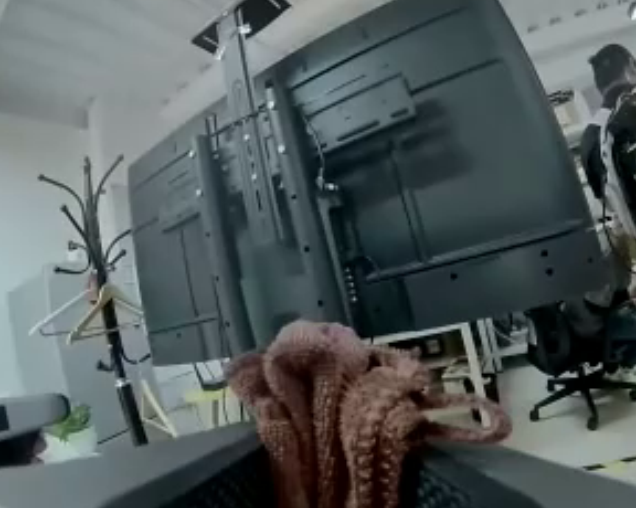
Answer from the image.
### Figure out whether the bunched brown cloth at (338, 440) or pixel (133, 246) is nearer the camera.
The bunched brown cloth at (338, 440).

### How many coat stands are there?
There is one coat stand.

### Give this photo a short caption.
Gripped cloth before a large screen's back

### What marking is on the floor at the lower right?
There is a yellow and black striped line on the floor.

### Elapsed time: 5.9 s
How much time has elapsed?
5.9 s

